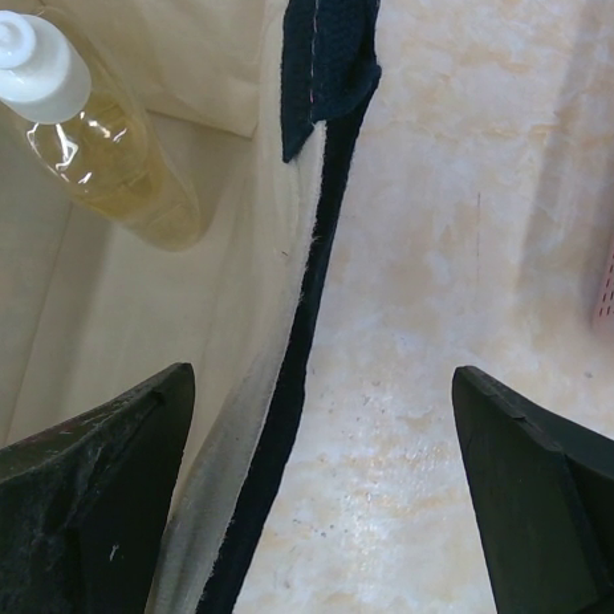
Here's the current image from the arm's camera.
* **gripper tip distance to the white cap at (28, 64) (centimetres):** 13.2
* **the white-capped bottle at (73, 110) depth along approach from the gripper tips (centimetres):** 8.9
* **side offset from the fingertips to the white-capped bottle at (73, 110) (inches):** left 3.5
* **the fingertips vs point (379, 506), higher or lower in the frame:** higher
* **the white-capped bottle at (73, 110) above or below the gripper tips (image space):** above
